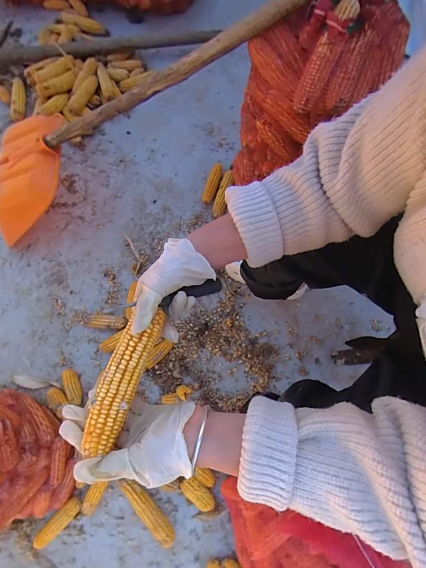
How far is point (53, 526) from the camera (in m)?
0.694
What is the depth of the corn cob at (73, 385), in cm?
80.9
